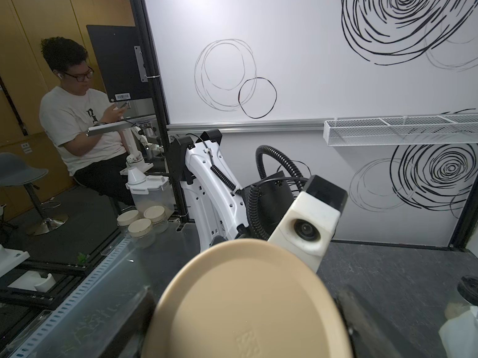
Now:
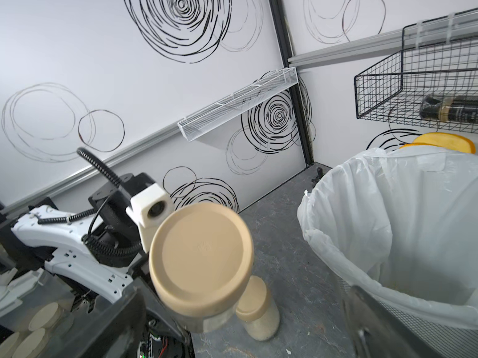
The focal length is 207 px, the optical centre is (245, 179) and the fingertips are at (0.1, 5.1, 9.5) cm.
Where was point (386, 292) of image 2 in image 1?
out of view
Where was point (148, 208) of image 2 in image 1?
[300, 220]
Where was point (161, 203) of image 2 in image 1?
[317, 231]
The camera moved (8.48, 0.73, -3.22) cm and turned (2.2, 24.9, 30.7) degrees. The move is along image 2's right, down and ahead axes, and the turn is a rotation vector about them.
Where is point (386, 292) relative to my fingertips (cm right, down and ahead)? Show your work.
In image 1: out of view, so can't triangulate
Depth ≈ 19.8 cm
Right of the camera ≈ 13.5 cm
Down from the camera ≈ 10.2 cm
From the fingertips = (right, down, depth) − fingertips = (13.5, 10.2, 19.8) − (0.1, 5.1, 9.5) = (13.4, 5.1, 10.3) cm
Between the fingers? no
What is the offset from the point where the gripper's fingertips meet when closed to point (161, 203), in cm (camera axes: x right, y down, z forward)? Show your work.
In image 1: (317, 231)
Lens distortion: small
With the camera's turn undone = (317, 231) rotated by (-2.2, -24.9, -30.7) degrees = (246, 217)
Shift in x = 246 − 161 = 85 px
Pixels from centre = 246 − 245 = 1 px
Depth = (focal length × move right − pixels from centre × move ahead) / shift = (207 × 8.48 − 1 × (-3.22)) / 85 = (1755.36 − (-3.22)) / 85 = 1758.58 / 85 = 20.7 cm
Right of the camera = (x − centre x) × depth / focal length = (161 − 245) × 20.7 / 207 = -8.4 cm
Down from the camera = (y − centre y) × depth / focal length = (203 − 179) × 20.7 / 207 = 2.4 cm
From the fingertips = (right, down, depth) − fingertips = (-8.4, 2.4, 20.7) − (0.1, 5.1, 9.5) = (-8.5, -2.7, 11.2) cm
Between the fingers? no
